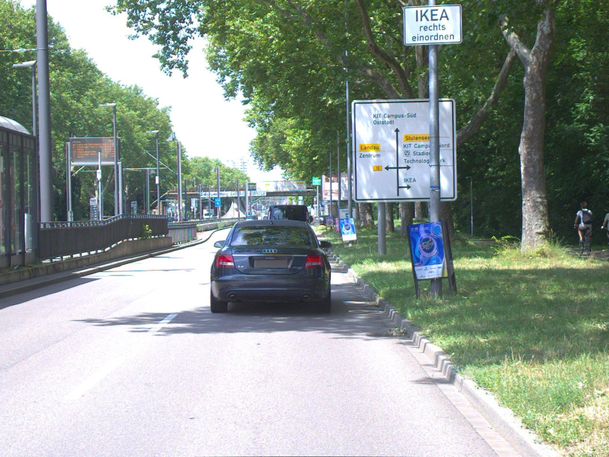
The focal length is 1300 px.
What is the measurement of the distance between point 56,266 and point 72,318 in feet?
34.9

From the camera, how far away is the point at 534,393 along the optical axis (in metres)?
10.3

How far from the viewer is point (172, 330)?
1780 cm

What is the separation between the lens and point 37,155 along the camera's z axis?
29.1 m

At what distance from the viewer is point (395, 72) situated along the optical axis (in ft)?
179

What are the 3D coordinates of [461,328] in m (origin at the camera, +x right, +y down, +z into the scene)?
(1.91, 1.21, 15.92)

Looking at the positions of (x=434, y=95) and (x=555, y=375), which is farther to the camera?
(x=434, y=95)

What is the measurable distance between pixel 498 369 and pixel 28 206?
673 inches

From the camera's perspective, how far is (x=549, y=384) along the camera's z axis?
36.1 ft

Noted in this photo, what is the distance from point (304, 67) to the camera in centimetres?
5581

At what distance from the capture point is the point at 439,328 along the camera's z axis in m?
16.1

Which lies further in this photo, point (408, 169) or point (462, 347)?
point (408, 169)

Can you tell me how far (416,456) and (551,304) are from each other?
10264 mm

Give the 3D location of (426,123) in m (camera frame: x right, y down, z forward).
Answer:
(3.85, -3.29, 41.31)

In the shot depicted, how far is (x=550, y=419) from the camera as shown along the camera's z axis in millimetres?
9246

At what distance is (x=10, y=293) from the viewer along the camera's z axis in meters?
23.8

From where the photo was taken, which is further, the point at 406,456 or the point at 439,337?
the point at 439,337

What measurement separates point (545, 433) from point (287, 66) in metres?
45.9

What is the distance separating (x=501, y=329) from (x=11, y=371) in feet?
18.9

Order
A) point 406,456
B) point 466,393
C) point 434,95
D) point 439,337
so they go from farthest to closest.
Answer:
1. point 434,95
2. point 439,337
3. point 466,393
4. point 406,456

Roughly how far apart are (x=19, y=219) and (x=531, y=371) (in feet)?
55.2

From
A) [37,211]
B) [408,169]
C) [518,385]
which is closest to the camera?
[518,385]

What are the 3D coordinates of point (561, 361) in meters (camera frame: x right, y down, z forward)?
(2.45, 1.26, 12.44)
